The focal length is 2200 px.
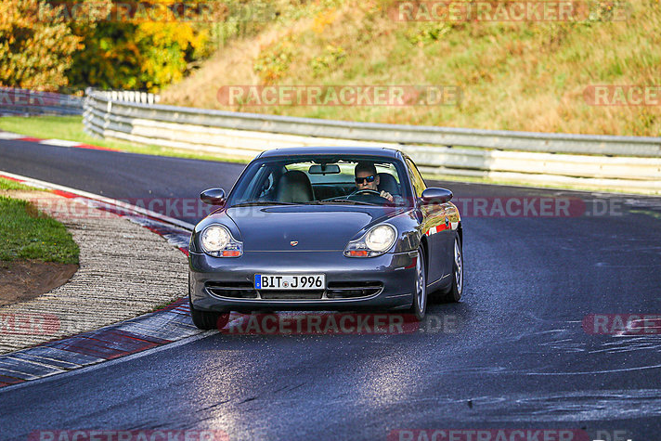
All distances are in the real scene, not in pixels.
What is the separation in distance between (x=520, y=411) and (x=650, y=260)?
12726 millimetres

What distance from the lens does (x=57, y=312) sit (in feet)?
59.8

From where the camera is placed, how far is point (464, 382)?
44.8ft

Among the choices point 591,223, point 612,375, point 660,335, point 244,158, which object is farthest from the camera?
point 244,158

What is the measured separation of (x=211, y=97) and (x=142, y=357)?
5641 centimetres

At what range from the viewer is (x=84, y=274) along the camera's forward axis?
855 inches

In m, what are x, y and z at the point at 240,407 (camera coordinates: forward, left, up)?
(12.55, 0.51, -1.06)

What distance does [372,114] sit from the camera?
6132 cm

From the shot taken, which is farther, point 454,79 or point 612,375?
point 454,79

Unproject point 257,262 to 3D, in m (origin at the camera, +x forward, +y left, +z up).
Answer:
(16.98, 0.56, -0.32)

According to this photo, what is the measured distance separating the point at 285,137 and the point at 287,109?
15.4 m

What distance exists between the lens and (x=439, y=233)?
19.7 m

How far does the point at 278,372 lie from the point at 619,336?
3308 mm

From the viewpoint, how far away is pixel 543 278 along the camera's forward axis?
2232 centimetres

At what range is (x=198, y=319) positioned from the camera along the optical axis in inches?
693

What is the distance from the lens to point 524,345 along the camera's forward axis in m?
15.9

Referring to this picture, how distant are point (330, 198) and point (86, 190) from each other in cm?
1652

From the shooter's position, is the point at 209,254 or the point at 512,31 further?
the point at 512,31

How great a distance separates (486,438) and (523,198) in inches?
1054

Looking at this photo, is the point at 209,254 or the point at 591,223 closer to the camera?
the point at 209,254

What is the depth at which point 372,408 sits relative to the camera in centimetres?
1232

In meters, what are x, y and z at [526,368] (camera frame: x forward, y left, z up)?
(14.45, -1.29, -0.97)

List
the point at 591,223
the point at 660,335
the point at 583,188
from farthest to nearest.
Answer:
the point at 583,188
the point at 591,223
the point at 660,335
